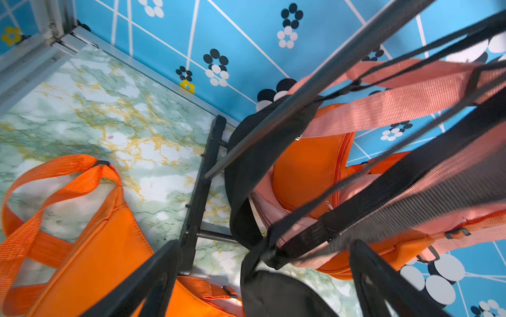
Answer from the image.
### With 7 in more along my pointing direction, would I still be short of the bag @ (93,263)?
No

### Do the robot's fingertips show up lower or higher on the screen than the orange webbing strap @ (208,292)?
The robot's fingertips are higher in the 2D image.

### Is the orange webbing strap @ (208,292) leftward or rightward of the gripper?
Left, no doubt.

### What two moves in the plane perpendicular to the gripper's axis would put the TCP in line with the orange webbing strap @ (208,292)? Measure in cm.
Move the gripper 8.7 cm left and 23.8 cm down.

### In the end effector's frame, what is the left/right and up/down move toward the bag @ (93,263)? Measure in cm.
The alignment correction needed for the bag @ (93,263) in gripper coordinates is 20.8 cm left and 12.9 cm down.

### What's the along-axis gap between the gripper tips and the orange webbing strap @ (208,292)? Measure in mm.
It's 97 mm.

